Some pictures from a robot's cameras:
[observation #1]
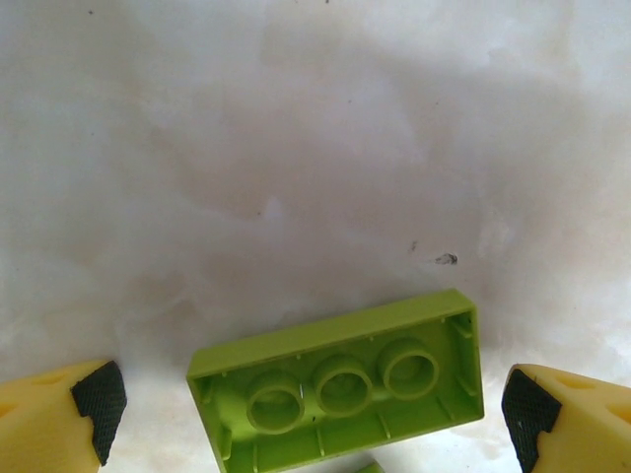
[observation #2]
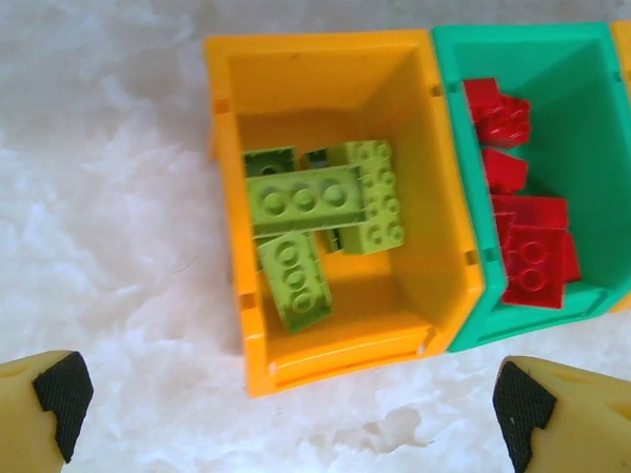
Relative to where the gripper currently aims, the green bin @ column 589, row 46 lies 0.182 m right and 0.059 m up.
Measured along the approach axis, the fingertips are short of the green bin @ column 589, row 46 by 0.203 m.
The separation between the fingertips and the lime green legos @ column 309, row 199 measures 0.138 m.
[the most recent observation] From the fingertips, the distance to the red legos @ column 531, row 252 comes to 0.214 m.
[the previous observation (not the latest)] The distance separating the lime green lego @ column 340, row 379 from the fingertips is 0.007 m.
